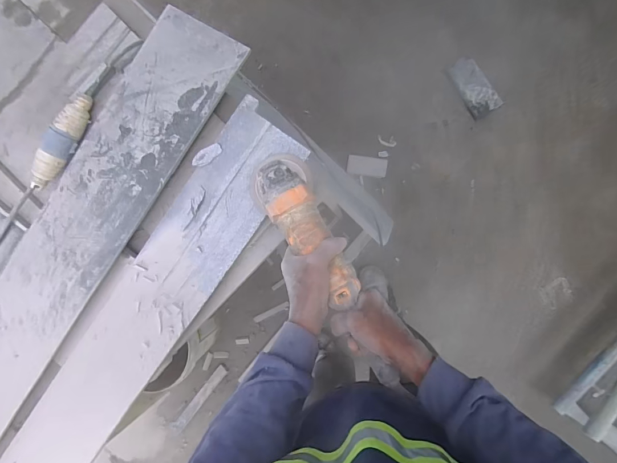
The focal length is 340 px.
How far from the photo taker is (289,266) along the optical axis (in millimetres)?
495

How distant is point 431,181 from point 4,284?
1.273 meters

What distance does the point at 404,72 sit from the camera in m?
1.320

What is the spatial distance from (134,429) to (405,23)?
196.8cm

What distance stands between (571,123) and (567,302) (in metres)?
0.630

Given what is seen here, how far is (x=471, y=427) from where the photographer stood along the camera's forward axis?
357 mm

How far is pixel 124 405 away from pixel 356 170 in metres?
1.030

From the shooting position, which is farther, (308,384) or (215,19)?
(215,19)

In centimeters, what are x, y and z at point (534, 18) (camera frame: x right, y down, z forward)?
(82.0, -77.3, 125.0)

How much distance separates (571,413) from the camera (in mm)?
1111

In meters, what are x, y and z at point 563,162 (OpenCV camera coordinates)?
(0.911, -0.246, 1.233)

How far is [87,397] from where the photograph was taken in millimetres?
651

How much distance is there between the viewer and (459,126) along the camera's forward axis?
1.285 m

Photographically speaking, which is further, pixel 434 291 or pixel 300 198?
pixel 434 291

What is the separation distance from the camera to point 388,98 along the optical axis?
4.431 feet

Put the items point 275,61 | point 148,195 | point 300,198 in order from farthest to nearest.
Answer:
point 275,61 > point 148,195 > point 300,198

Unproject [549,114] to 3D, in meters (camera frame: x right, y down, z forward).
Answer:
(0.884, -0.429, 1.262)

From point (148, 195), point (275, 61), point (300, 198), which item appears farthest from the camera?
point (275, 61)

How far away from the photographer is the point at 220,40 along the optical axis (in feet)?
1.941

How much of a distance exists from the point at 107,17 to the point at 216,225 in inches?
18.73

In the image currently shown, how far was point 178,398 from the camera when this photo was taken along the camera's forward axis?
1439 millimetres

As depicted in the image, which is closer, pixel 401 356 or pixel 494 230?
pixel 401 356

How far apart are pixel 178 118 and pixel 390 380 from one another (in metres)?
0.537
